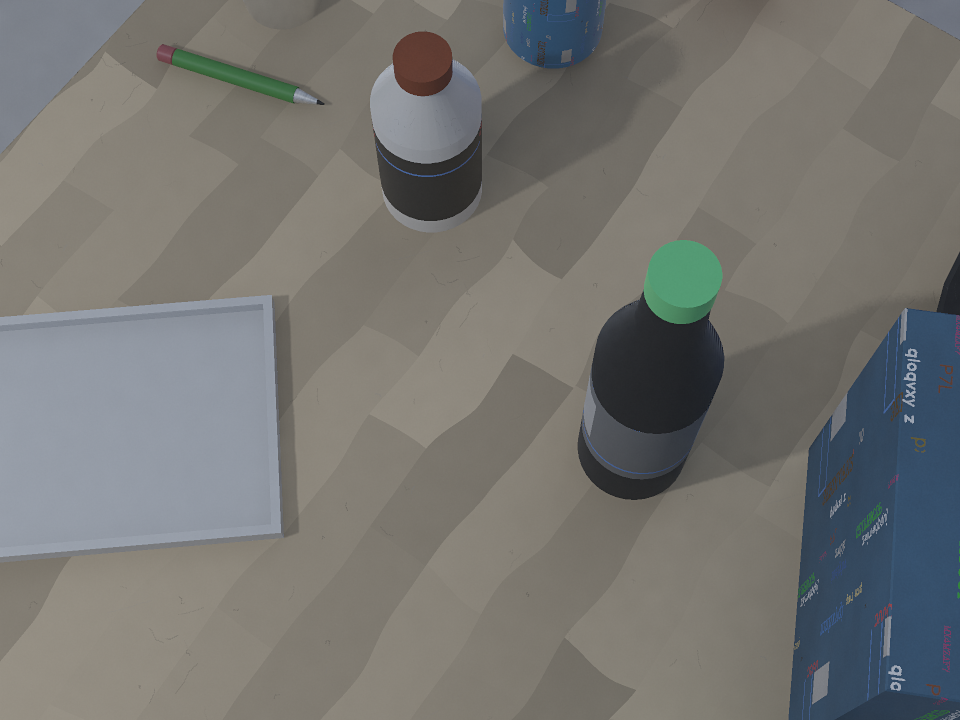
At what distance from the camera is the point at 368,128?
87.3 cm

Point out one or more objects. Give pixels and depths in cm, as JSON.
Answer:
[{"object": "bottle", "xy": [428, 135], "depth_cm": 75.2}]

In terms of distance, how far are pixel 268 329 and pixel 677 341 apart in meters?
0.285

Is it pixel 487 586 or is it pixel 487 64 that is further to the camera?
pixel 487 64

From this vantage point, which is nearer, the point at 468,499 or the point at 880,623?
the point at 880,623

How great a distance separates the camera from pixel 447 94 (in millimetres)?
743

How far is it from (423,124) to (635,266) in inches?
6.48

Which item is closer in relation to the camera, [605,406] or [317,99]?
[605,406]

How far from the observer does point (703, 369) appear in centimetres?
64.6

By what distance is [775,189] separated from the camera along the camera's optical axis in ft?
2.813

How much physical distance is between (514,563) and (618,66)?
1.038ft

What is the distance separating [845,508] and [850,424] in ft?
0.139

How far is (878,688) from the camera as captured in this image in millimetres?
568

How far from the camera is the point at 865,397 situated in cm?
66.9

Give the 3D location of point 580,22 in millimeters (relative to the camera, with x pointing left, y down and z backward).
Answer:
(-58, -196, -841)

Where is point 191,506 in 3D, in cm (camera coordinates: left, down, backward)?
(15.6, 7.9, -78.6)

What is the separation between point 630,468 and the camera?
2.419ft

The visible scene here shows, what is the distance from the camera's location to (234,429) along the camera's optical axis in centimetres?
80.2
